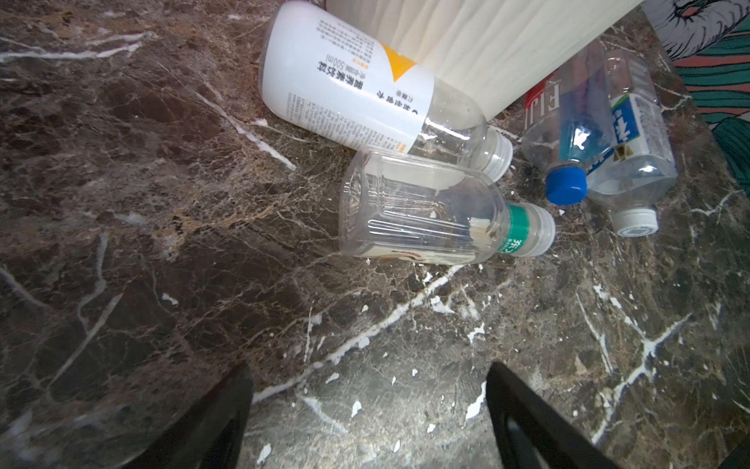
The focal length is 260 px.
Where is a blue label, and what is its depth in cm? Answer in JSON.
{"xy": [626, 124], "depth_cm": 26.6}
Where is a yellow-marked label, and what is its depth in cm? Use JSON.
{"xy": [402, 62], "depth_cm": 16.6}
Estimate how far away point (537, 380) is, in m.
0.215
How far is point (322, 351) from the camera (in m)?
0.169
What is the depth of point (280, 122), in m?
0.204
